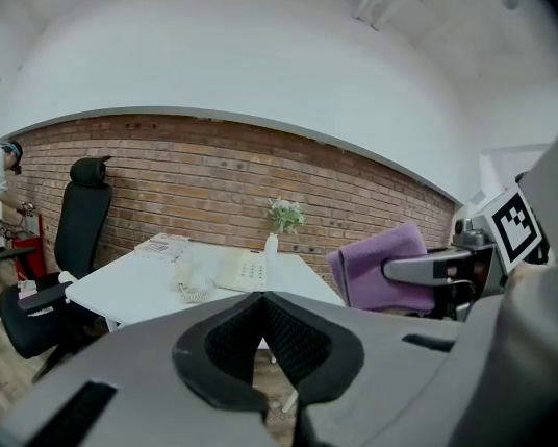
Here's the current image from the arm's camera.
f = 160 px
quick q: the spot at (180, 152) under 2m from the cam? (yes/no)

yes

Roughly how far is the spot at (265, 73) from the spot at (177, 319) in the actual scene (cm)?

98.8cm

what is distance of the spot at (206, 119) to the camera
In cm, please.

70.8cm

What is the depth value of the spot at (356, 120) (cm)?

77.7cm

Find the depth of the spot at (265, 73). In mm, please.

614mm

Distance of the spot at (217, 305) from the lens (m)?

0.086m

